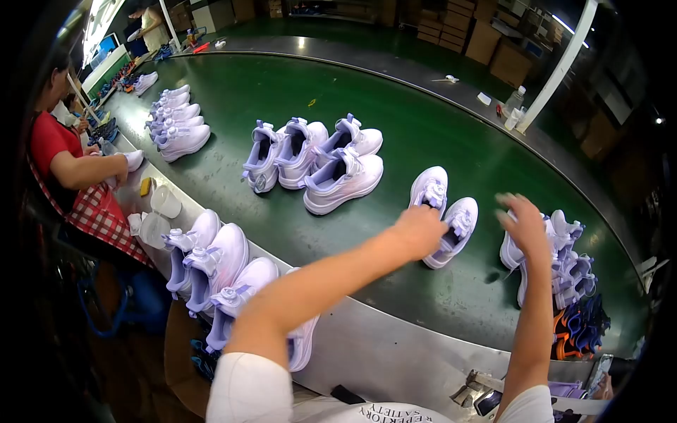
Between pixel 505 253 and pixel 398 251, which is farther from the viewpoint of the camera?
pixel 505 253

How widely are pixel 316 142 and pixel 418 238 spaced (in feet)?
1.250

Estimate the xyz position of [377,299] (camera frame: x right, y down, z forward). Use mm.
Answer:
(72, 209, 447)

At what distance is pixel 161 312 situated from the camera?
713 mm

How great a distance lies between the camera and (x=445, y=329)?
407 millimetres

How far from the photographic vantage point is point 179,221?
0.487 meters

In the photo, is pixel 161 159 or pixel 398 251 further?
pixel 161 159

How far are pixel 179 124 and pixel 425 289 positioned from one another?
0.926 metres

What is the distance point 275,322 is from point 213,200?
0.486 m

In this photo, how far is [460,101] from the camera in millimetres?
750

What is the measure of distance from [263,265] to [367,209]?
292mm

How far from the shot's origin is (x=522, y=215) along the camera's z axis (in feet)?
0.864

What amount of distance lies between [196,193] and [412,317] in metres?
0.682

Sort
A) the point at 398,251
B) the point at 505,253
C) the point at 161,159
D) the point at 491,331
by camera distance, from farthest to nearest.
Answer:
1. the point at 161,159
2. the point at 505,253
3. the point at 491,331
4. the point at 398,251

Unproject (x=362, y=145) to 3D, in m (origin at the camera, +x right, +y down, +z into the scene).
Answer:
(0.043, -0.148, 0.532)

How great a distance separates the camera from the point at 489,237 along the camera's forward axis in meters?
0.525

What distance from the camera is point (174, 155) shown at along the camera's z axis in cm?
56.6

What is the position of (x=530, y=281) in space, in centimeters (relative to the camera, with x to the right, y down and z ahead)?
(27.8, 11.5, 22.1)

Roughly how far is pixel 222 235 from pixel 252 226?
0.093 metres

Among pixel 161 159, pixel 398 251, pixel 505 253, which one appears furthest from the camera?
pixel 161 159

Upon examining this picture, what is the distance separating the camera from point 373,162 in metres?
0.537

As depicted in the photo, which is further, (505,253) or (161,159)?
(161,159)

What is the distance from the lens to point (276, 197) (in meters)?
0.554
